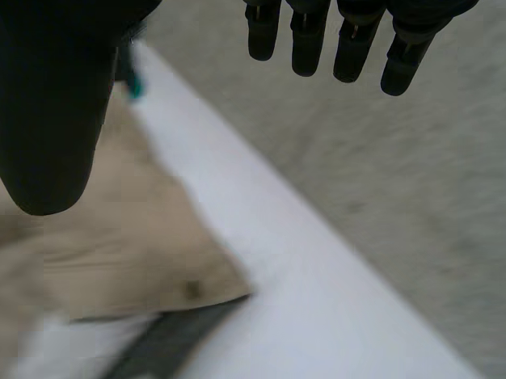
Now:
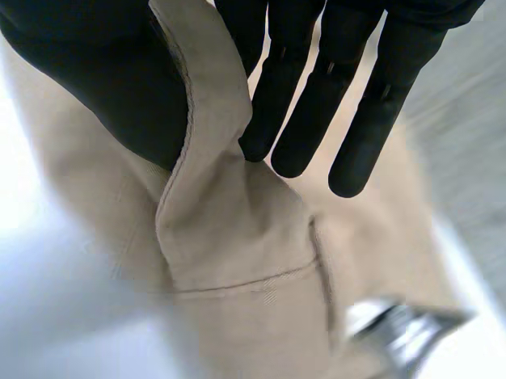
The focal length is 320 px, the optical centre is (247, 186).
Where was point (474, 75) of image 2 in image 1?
[309, 108]
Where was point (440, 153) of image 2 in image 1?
[306, 168]
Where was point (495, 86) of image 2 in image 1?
[323, 114]
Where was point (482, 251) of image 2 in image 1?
[353, 232]
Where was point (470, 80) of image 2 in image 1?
[307, 112]
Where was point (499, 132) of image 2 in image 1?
[336, 146]
